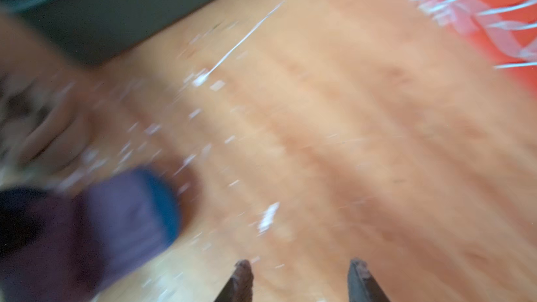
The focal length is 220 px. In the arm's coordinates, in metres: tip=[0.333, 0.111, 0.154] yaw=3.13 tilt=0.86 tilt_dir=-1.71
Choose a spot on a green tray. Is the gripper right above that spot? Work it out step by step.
Green tray: at (97, 2)
Spot straight below the gripper: (279, 254)
Offset right in the image ≈ -0.181 m
Offset up in the image ≈ 0.208 m
Image right, in the arm's axes = (cos(yaw), sin(yaw)) = (cos(3.13), sin(3.13)) = (-1.000, 0.012)
Image up, in the arm's axes = (-sin(yaw), cos(yaw)) = (-0.012, -1.000)
Move = offset right × image right + offset up × image up = -0.181 × (-1.000, 0.012) + 0.208 × (-0.012, -1.000) = (0.179, -0.210) m
New position = tip + move = (0.333, 0.111) + (0.179, -0.210) = (0.512, -0.099) m
Distance to move = √(0.179² + (-0.210)²) = 0.276 m
Lined up (within 0.02 m)? 0.276 ≥ 0.02, so no
